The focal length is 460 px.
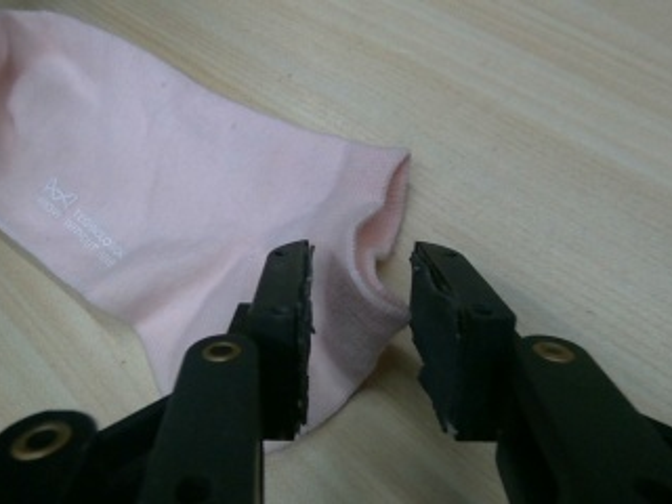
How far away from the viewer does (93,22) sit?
0.573ft

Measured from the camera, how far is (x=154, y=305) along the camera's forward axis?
0.13 m

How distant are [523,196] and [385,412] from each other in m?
0.07

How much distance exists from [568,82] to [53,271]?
170 mm

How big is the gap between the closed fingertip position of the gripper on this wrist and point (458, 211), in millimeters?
39

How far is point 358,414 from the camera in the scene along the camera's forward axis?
11.9 centimetres

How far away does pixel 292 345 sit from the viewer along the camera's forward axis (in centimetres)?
7.2

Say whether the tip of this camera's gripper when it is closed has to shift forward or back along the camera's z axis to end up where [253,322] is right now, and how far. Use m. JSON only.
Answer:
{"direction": "back", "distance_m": 0.042}

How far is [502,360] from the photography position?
7.1 cm

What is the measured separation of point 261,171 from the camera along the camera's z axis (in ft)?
0.44

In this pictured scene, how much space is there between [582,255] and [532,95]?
0.166 ft

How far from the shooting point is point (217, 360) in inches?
2.57

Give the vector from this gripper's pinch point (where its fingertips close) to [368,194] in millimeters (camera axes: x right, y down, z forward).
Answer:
(3, -21, 2)

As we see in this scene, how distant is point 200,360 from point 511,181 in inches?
4.02

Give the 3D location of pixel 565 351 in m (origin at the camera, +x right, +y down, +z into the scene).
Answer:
(0.034, 0.015, 0.068)

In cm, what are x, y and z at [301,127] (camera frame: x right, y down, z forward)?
(-1.1, -4.0, 14.5)

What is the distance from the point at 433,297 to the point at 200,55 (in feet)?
0.43

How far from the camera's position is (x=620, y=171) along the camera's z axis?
0.13 metres

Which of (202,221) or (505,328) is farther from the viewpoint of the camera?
(202,221)

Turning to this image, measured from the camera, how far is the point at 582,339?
117 millimetres

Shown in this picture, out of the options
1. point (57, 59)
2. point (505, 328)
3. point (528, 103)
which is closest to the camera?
point (505, 328)

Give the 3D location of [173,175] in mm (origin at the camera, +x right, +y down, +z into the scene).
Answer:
(-52, -24, 143)

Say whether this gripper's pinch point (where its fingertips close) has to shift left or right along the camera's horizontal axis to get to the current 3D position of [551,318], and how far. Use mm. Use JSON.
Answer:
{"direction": "right", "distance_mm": 50}

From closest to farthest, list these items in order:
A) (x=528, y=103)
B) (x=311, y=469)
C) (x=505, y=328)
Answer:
(x=505, y=328) < (x=311, y=469) < (x=528, y=103)

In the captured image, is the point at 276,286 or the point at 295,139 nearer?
the point at 276,286

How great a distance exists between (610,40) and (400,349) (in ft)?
0.38
